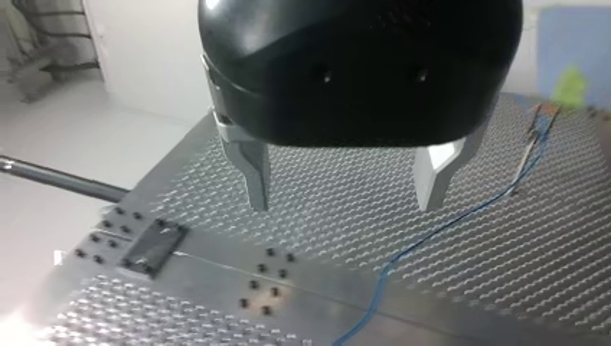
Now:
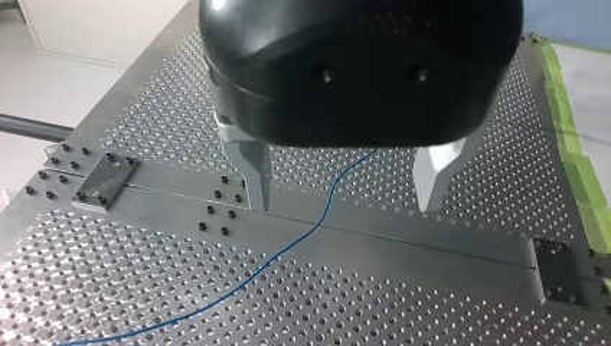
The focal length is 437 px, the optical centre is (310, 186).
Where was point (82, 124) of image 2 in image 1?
[137, 188]
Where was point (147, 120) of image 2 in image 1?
[199, 186]
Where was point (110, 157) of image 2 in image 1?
[159, 223]
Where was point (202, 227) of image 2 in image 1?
[243, 303]
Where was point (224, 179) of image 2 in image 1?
[269, 251]
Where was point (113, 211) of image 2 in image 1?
[157, 280]
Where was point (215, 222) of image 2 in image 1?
[257, 299]
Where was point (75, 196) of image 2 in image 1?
[121, 262]
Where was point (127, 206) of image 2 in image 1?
[171, 276]
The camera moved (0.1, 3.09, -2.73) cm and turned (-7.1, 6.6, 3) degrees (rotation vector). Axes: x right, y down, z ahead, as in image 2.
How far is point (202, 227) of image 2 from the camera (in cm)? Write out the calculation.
Same point in image 1: (243, 303)
Lens distortion: small
Without the rotation = (243, 303) rotated by (7.1, -6.6, -3) degrees = (198, 253)
Disparity in y = 253 − 227 = 26 px
Pixels from centre = 253 − 186 = 67 px
Depth = (focal length × move down − pixels from centre × move ahead) ÷ disparity = (437 × 3.09 − 67 × (-2.73)) ÷ 26 = (1350.33 − (-182.91)) ÷ 26 = 1533.24 ÷ 26 = 59.0 cm
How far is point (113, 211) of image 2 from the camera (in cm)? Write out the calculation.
Same point in image 1: (157, 280)
Lens distortion: small
Without the rotation = (157, 280) rotated by (7.1, -6.6, -3) degrees = (106, 237)
Disparity in y = 237 − 211 = 26 px
Pixels from centre = 237 − 186 = 51 px
Depth = (focal length × move down − pixels from centre × move ahead) ÷ disparity = (437 × 3.09 − 51 × (-2.73)) ÷ 26 = (1350.33 − (-139.23)) ÷ 26 = 1489.56 ÷ 26 = 57.3 cm
